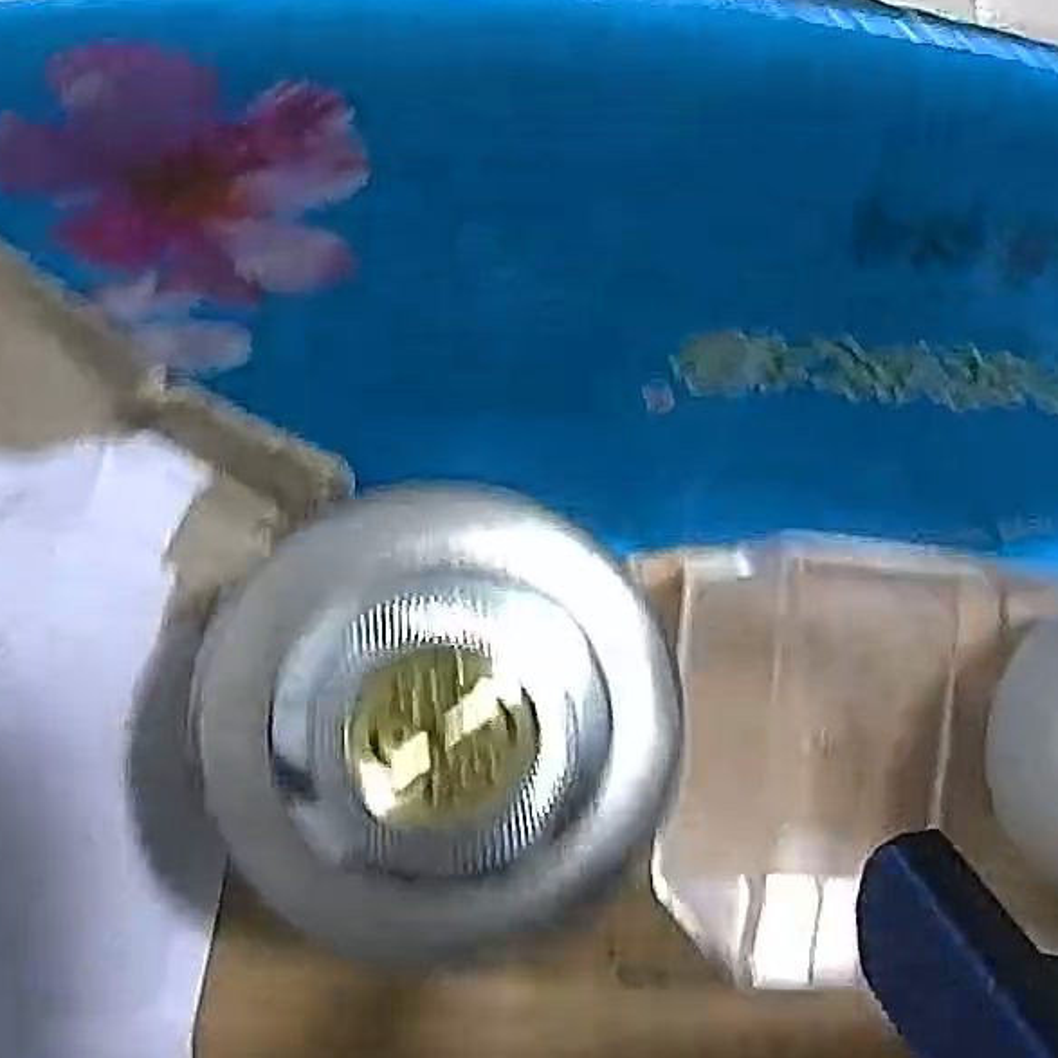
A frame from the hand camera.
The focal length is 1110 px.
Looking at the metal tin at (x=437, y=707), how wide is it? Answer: 67 millimetres
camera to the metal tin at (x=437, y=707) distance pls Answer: 146 millimetres
